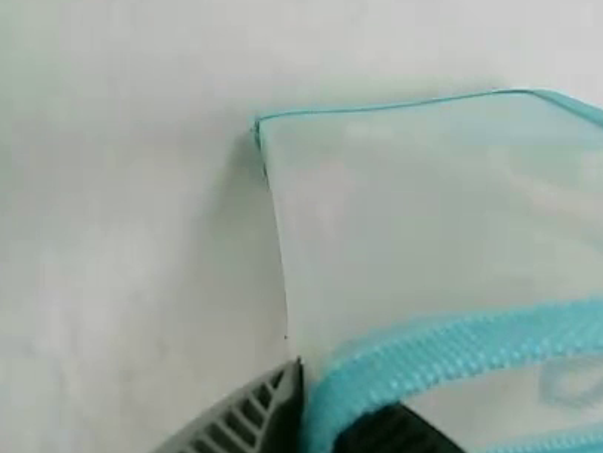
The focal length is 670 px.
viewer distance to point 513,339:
10 centimetres
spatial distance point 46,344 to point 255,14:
15 centimetres
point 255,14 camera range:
26 centimetres
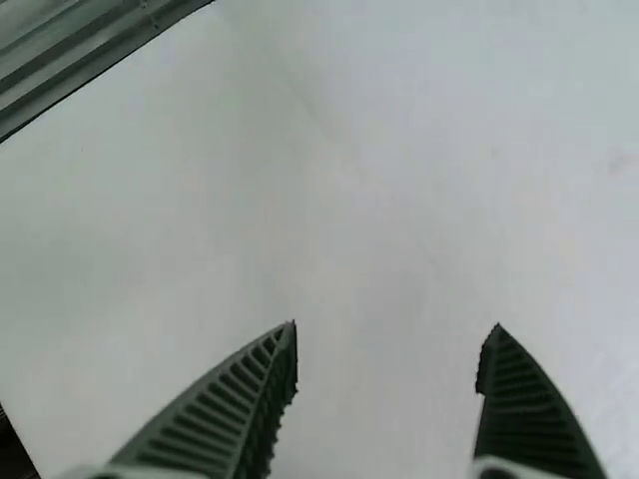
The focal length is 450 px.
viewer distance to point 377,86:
29 centimetres
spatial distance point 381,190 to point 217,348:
14 centimetres
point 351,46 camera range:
29 centimetres
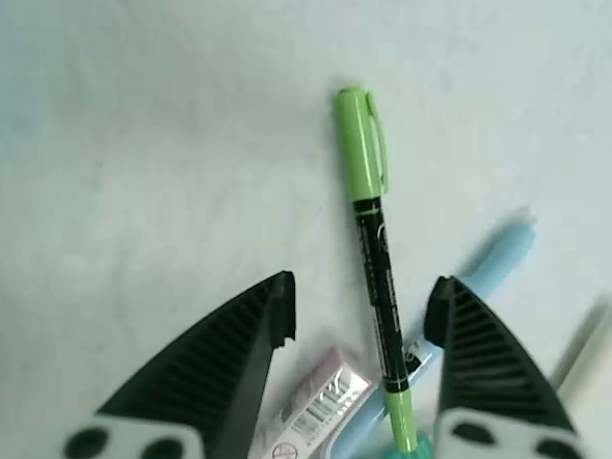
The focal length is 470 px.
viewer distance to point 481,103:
19 centimetres
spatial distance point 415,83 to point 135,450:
16 centimetres
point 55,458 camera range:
7 centimetres
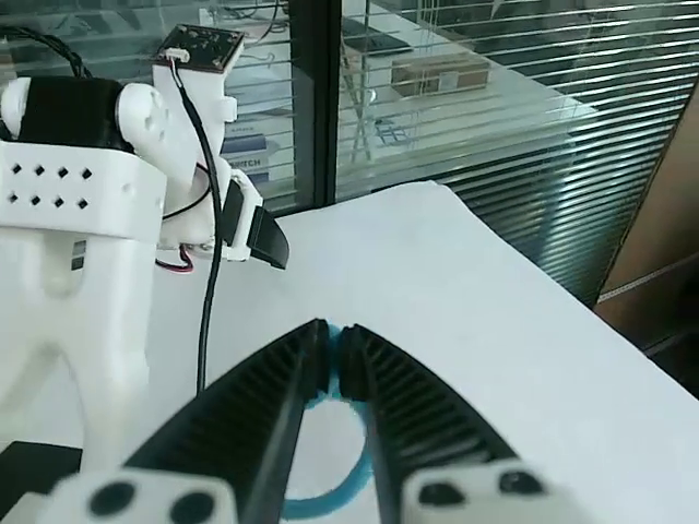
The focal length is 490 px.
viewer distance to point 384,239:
67 centimetres
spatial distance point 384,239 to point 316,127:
18 centimetres
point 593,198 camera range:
102 centimetres
